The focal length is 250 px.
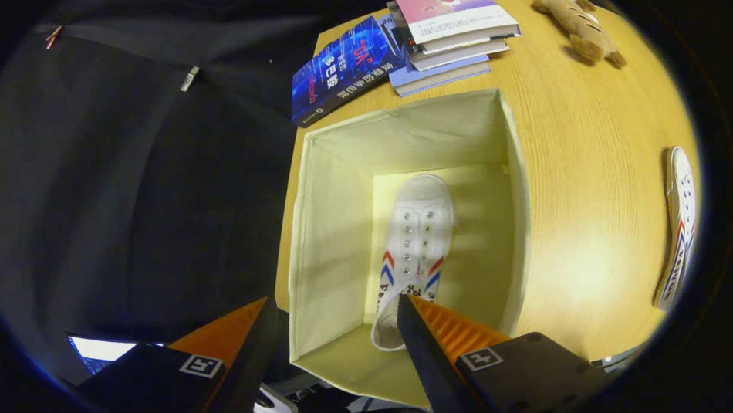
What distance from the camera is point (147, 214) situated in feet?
1.747

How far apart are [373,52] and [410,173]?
0.786 ft

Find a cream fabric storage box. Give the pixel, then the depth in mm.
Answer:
[331,238], 282 mm

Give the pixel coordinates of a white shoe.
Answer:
(416,245)

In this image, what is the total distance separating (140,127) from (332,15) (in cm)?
72.7

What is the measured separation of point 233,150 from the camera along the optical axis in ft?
2.458

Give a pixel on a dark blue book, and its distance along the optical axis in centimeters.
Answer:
[342, 72], 39.5 centimeters

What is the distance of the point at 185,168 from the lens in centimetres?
62.8

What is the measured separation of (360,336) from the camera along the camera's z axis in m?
0.296

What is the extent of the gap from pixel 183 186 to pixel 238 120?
1.086 ft

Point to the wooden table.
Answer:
(578, 145)

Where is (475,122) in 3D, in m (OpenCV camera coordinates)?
(0.098, -0.083, 0.197)

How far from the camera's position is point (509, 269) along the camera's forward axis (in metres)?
0.269

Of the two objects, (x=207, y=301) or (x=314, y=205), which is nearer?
(x=314, y=205)

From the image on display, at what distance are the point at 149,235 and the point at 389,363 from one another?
73.1 cm

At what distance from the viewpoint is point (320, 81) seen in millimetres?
437

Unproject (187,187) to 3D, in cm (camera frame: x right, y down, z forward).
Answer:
(-54.5, -6.6, 63.3)

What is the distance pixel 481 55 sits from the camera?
28.5 centimetres

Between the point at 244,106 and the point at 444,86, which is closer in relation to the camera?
the point at 444,86

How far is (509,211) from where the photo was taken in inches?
11.02

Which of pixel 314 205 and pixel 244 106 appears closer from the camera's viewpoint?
pixel 314 205

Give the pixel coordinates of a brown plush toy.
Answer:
[578, 25]
